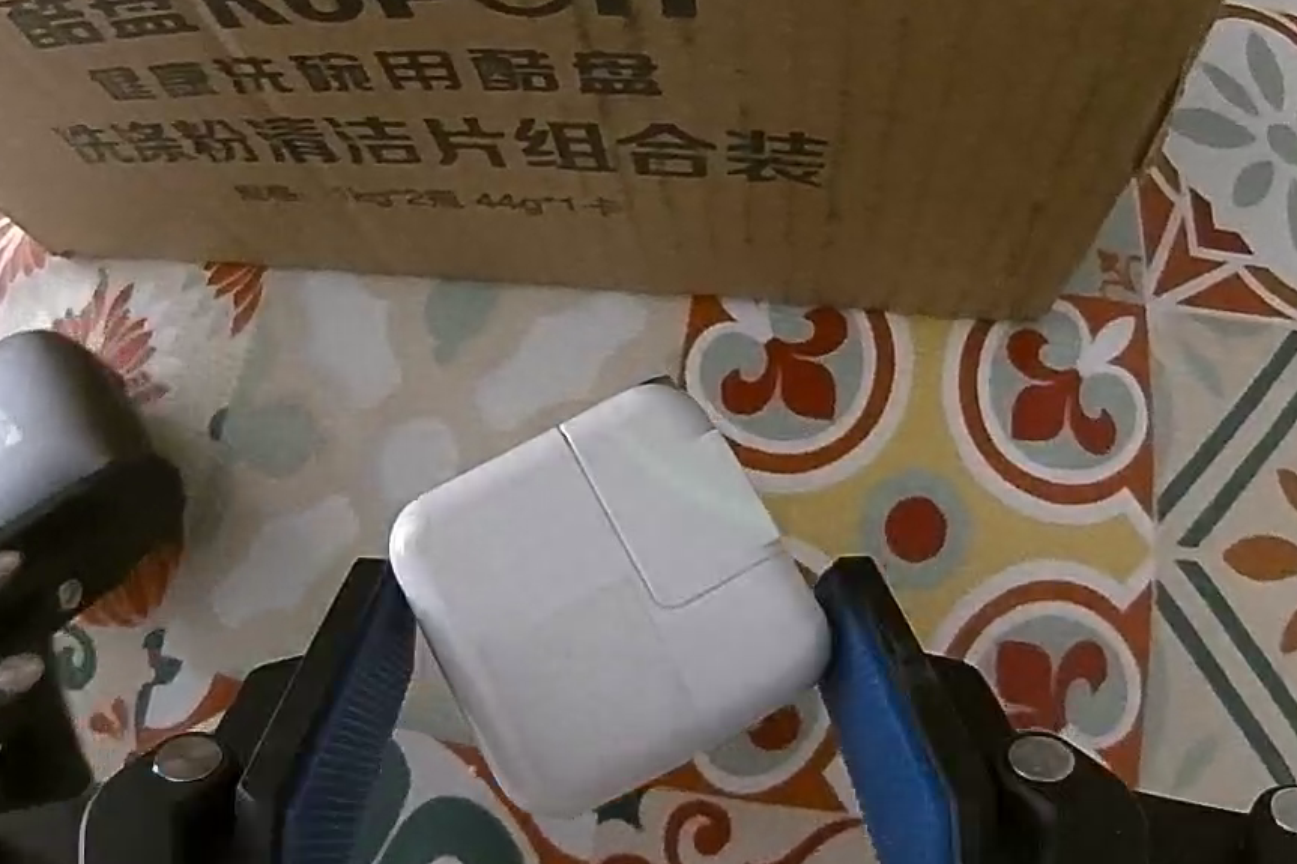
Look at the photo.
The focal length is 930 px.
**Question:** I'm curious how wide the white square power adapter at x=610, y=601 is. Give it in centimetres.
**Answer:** 4 centimetres

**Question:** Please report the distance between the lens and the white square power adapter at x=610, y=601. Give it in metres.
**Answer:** 0.10 metres

